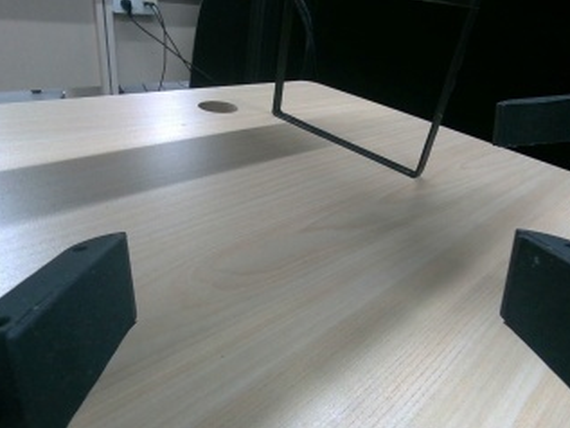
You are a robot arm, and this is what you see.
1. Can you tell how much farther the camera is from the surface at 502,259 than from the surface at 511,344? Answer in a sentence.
It's 0.068 m farther away.
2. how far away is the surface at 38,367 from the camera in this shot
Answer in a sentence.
I'd say 0.061 m.
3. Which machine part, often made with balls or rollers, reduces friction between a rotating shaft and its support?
A bearing
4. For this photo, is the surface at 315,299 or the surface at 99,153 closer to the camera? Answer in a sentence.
The surface at 315,299 is closest.
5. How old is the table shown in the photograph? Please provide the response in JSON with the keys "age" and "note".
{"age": null, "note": "The age of the table cannot be determined from the photograph."}
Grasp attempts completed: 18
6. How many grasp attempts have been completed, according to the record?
A total of 18 grasp attempts have been completed.
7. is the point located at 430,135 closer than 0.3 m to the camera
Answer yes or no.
no
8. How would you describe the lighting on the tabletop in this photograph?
The tabletop is lit unevenly, with a bright reflection towards the upper left and broad, soft shadows across the surface.
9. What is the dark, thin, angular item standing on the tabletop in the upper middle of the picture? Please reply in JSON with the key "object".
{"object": "a thin black frame, apparently of bent metal"}
